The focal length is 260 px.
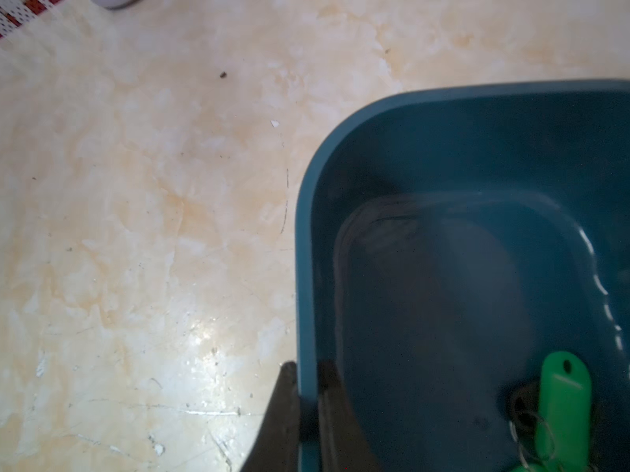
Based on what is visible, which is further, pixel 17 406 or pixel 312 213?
pixel 17 406

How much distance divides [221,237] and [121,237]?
0.092m

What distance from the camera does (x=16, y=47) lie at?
0.323 m

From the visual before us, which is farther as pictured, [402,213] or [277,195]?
[277,195]

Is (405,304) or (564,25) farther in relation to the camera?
(564,25)

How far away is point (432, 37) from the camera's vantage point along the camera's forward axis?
203 millimetres

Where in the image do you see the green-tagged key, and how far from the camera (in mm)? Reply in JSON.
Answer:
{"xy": [562, 404], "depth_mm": 125}

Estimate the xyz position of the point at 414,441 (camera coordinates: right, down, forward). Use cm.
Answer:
(5.1, 9.8, 13.9)

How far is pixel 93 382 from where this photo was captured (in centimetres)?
18.3

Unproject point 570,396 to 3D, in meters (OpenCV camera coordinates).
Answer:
(0.115, 0.068, 0.125)

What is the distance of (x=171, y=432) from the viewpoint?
0.165 m

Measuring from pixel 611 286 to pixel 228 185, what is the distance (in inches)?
9.15

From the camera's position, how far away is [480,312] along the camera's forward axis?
14.7cm

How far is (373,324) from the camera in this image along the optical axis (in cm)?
15.6

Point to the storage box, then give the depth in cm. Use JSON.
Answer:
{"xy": [456, 134], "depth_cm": 12.5}

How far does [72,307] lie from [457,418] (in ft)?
0.902

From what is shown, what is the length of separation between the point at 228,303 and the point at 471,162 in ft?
0.548

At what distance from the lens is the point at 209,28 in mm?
257

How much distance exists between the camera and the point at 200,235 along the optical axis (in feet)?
0.650
